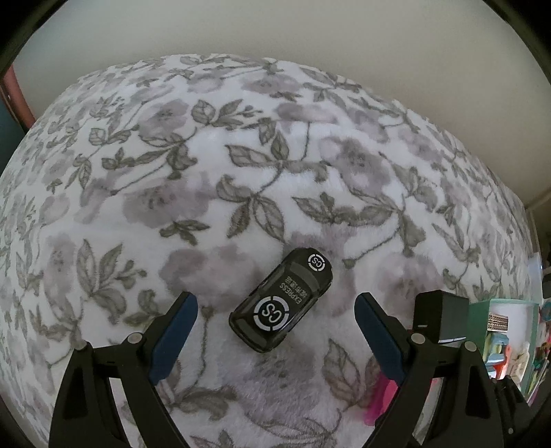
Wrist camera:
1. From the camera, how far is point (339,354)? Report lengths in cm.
12.3 cm.
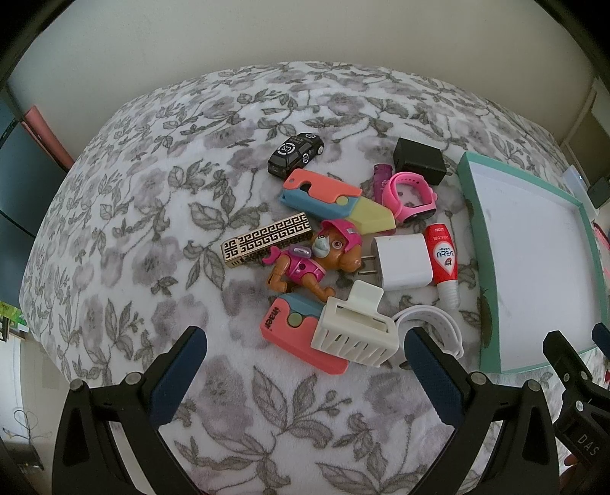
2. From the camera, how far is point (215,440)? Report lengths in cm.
14.7 cm.
